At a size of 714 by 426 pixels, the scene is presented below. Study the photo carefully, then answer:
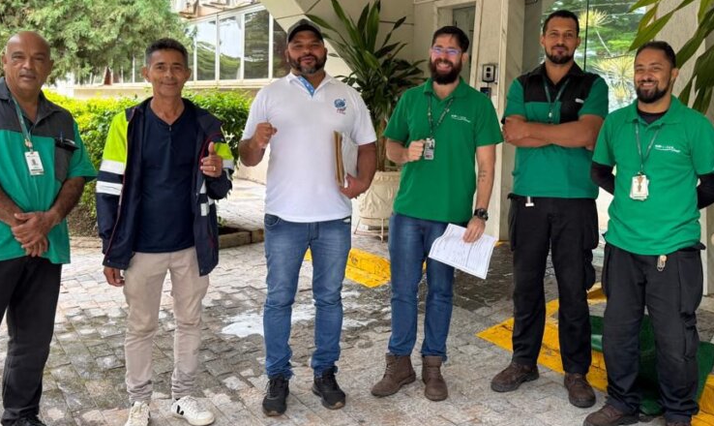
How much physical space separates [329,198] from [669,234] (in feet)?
5.50

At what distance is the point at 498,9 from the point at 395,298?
13.7 feet

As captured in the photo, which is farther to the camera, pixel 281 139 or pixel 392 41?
pixel 392 41

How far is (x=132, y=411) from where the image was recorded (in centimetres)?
371

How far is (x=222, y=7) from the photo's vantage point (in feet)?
48.4

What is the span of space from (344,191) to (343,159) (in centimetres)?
20

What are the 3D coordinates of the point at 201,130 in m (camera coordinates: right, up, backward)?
(-0.75, 0.40, -3.66)

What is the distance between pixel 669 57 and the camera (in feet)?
11.1

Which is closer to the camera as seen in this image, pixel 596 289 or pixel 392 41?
pixel 596 289

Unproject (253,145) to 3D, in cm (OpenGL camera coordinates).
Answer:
(-51, 33, -374)

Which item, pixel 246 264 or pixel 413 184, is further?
pixel 246 264

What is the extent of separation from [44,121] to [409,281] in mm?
1982

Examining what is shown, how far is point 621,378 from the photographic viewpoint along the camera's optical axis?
3.63 metres

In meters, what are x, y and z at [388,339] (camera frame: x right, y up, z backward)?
(0.22, -0.90, -5.22)

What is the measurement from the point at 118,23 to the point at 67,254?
8133mm

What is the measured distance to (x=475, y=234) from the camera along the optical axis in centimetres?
388

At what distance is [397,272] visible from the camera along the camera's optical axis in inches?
161

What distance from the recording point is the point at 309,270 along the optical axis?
7218 millimetres

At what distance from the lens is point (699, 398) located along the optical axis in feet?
12.1

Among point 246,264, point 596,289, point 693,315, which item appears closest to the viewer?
point 693,315

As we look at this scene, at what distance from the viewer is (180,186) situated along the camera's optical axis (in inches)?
142

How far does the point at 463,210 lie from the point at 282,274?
104 centimetres

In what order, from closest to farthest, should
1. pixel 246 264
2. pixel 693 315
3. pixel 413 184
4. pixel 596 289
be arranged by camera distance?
pixel 693 315, pixel 413 184, pixel 596 289, pixel 246 264
